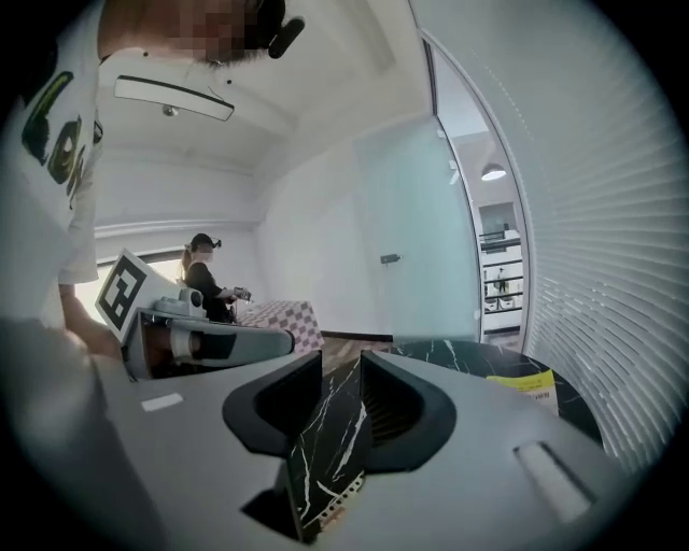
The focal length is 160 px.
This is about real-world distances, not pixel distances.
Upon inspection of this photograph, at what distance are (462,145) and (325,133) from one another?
1.248 meters

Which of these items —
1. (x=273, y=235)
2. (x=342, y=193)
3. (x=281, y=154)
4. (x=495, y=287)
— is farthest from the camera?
(x=273, y=235)

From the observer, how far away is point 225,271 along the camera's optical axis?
2.012 m

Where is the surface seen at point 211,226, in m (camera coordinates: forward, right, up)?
(1.857, -1.866, 0.651)

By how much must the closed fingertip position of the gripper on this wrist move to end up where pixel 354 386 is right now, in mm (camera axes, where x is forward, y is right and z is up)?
(346, 38, -307)

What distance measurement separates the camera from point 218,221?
6.210 feet

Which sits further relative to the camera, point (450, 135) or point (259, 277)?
point (259, 277)

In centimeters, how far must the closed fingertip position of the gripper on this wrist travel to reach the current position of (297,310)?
124.4

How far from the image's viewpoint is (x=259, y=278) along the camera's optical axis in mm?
2425

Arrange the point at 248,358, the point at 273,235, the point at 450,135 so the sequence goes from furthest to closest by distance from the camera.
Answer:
the point at 273,235
the point at 450,135
the point at 248,358

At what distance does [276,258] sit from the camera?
2.226 meters

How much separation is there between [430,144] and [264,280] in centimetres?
270.5

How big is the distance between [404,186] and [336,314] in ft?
5.003

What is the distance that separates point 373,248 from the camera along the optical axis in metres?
1.437

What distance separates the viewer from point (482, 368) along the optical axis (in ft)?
1.171

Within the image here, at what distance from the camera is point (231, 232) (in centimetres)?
211.0

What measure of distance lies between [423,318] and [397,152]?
1.435 meters

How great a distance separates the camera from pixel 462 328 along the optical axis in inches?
48.15

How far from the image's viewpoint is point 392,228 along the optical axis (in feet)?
4.255

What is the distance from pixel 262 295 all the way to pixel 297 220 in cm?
139.0

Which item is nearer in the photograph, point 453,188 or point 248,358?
point 248,358

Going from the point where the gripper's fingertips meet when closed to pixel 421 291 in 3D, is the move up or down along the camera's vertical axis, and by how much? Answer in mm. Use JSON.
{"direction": "down", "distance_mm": 103}

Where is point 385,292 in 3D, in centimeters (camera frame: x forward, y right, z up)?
(150.2, 38.6, -18.2)

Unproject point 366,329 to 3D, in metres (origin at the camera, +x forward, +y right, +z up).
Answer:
(1.764, 0.243, -0.641)

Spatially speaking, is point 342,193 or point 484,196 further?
point 342,193

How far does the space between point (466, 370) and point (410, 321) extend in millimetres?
1122

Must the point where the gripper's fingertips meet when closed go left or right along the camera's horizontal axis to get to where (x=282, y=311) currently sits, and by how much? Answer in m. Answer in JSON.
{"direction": "left", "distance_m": 0.466}
